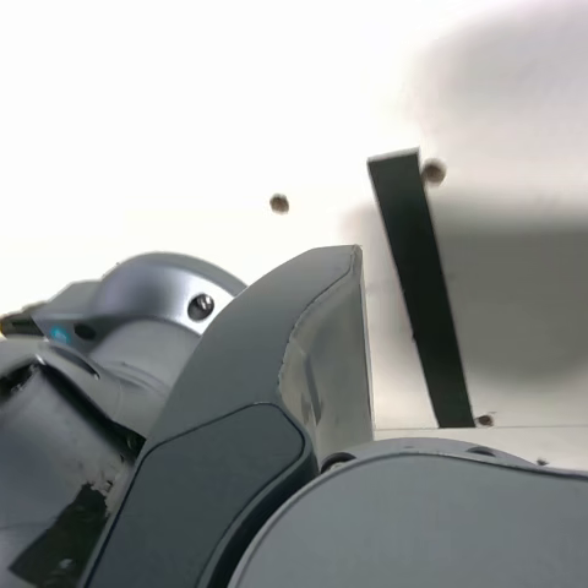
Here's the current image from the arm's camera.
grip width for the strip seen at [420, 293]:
1.9 cm
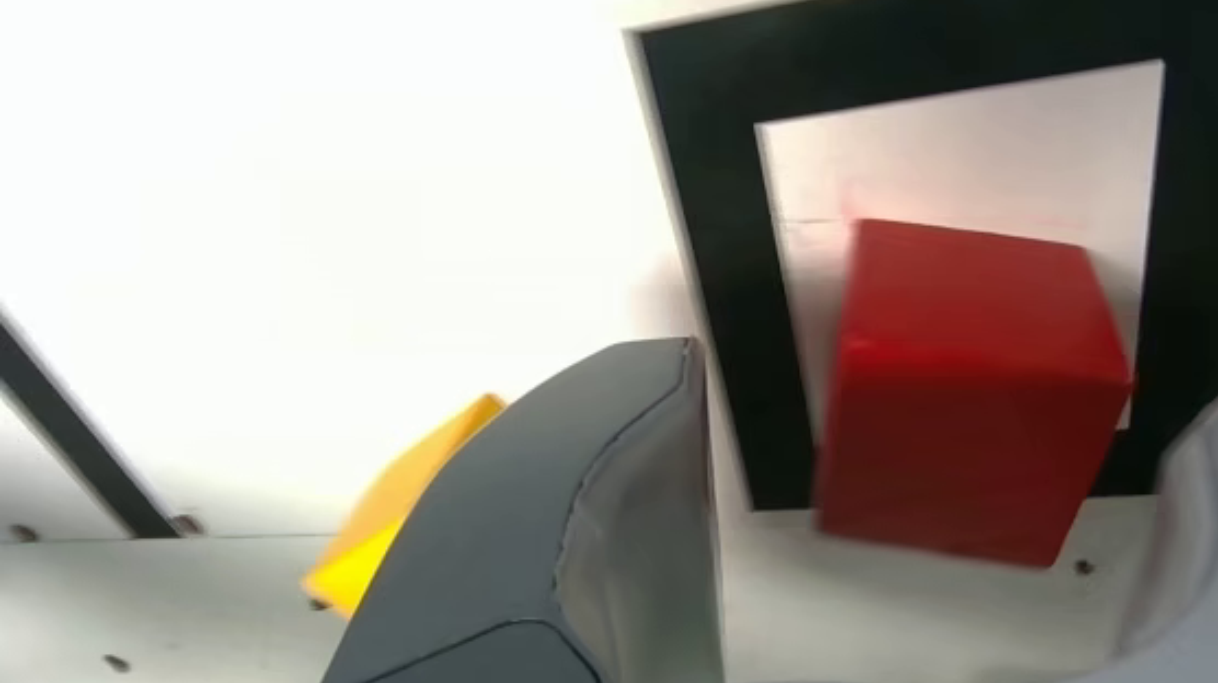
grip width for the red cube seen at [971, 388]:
4.0 cm
